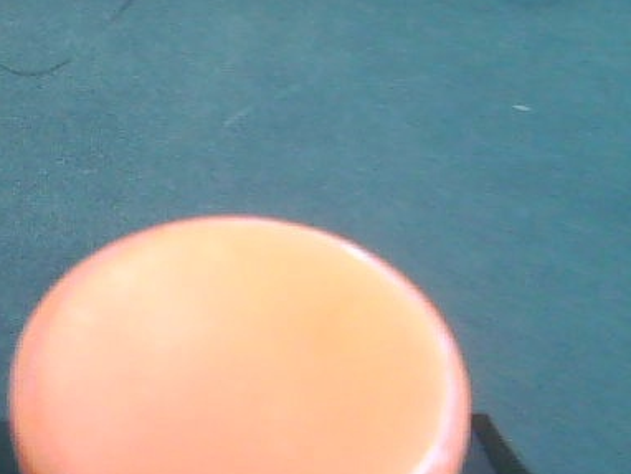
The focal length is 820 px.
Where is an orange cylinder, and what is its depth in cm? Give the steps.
Pixel: (240, 393)
Edges: (15, 443), (464, 443)
Apparent size = 464 − 15 = 449 px
Physical size ≈ 4.1 cm
Distance = focal length × physical size ÷ apparent size = 820 × 4.1 ÷ 449 = 7.5 cm
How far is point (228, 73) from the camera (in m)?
0.45
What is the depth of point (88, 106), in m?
0.43
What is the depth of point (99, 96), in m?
0.44
